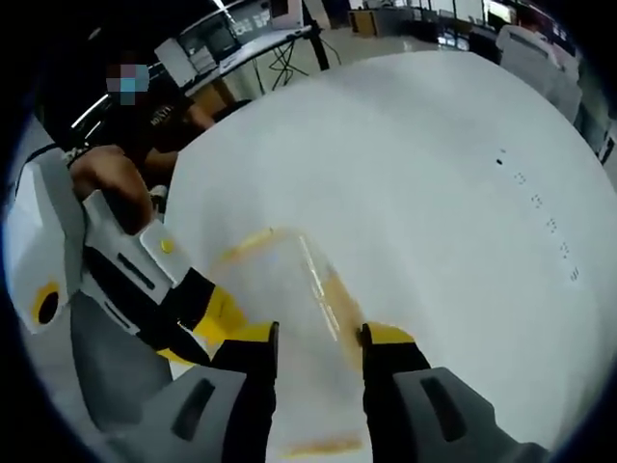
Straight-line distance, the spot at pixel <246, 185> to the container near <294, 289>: 18.6 cm.
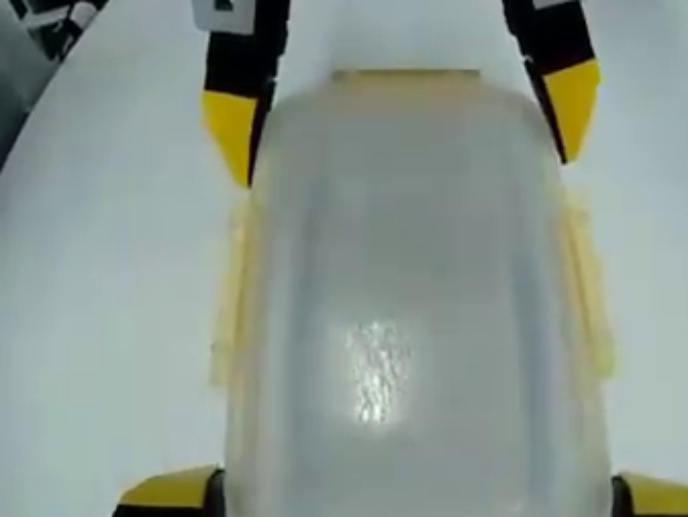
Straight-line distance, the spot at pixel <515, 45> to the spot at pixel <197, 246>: 25.4 cm.
